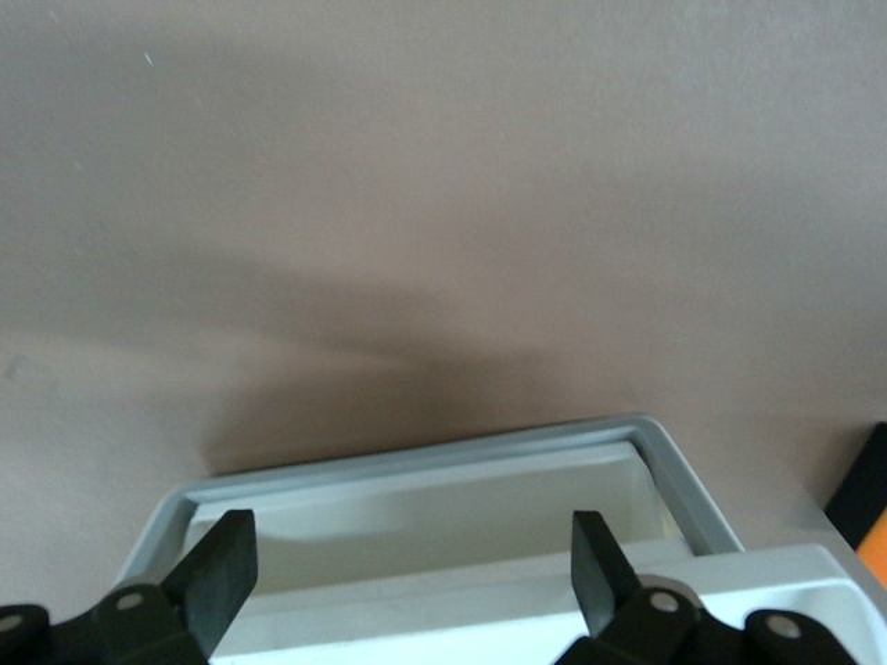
Q: Along the gripper's axis, how far is the white plastic drawer @ [417, 518] ahead of the jaws in centimeters?
A: 14.2
Q: Sighting down the gripper, is the white plastic drawer @ [417, 518] within 2 centimetres of that line? Reply YES or NO.
A: NO
